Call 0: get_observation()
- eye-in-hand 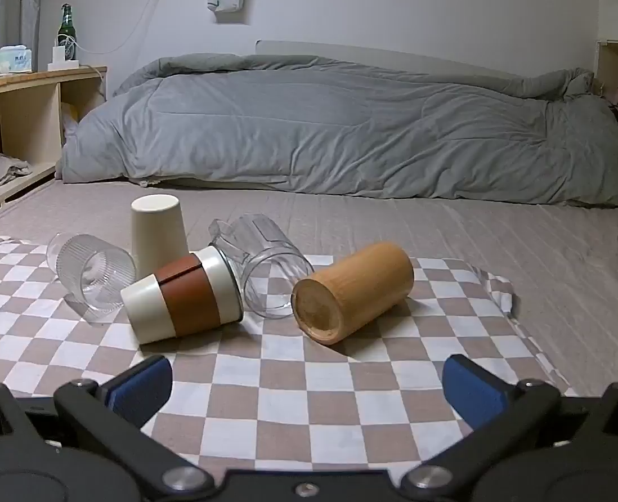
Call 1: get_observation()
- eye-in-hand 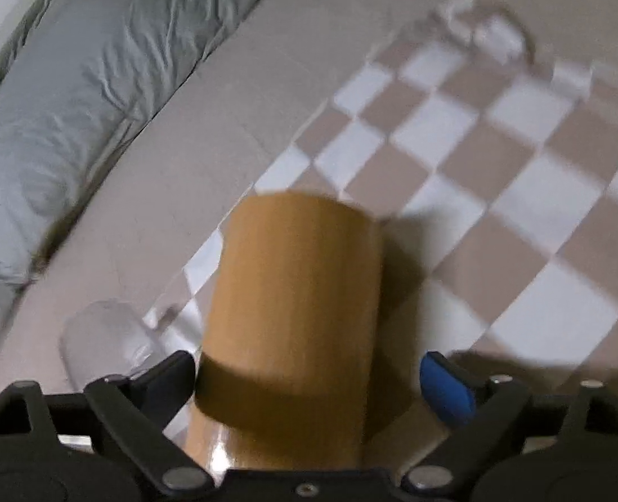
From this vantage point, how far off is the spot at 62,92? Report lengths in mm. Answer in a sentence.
It's about 660 mm away.

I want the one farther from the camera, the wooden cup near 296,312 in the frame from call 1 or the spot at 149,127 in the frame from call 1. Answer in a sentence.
It would be the spot at 149,127 in the frame from call 1.

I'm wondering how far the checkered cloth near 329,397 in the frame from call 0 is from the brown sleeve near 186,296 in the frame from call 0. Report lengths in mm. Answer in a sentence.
The distance is about 149 mm.

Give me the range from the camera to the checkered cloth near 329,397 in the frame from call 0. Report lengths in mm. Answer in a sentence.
The checkered cloth near 329,397 in the frame from call 0 sits about 322 mm away.

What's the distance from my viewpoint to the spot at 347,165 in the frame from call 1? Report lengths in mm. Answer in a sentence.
It's roughly 232 mm from the lens.

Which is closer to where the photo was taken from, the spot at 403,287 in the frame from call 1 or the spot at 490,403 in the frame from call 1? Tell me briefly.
Closer: the spot at 490,403 in the frame from call 1

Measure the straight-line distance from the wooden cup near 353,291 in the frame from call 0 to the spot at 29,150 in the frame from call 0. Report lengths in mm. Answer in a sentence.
It's about 1176 mm.

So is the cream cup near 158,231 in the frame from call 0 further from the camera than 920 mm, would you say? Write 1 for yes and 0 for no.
0

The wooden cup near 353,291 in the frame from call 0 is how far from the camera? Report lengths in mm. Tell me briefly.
Approximately 372 mm.

